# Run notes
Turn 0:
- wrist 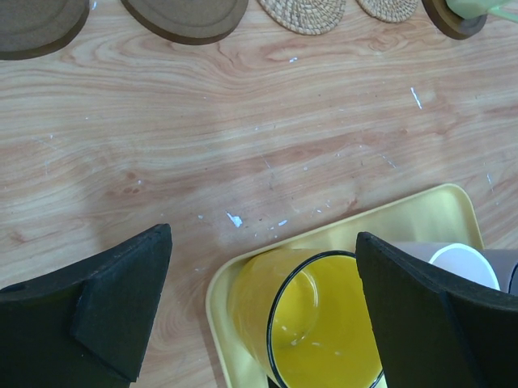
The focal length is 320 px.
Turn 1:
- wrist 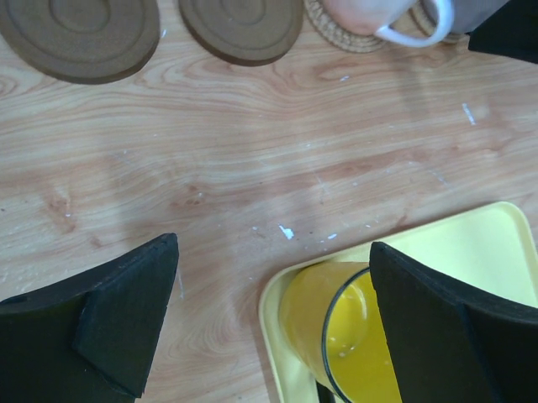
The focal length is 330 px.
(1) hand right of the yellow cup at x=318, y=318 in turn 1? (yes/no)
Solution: no
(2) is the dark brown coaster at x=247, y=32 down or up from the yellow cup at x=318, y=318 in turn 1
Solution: up
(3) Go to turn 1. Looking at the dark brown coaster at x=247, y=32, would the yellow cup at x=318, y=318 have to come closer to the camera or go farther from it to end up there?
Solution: farther
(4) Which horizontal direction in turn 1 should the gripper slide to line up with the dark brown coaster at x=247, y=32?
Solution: left
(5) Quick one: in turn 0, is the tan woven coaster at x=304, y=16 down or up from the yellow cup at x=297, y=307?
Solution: up
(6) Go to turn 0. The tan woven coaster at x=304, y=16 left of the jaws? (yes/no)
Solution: no
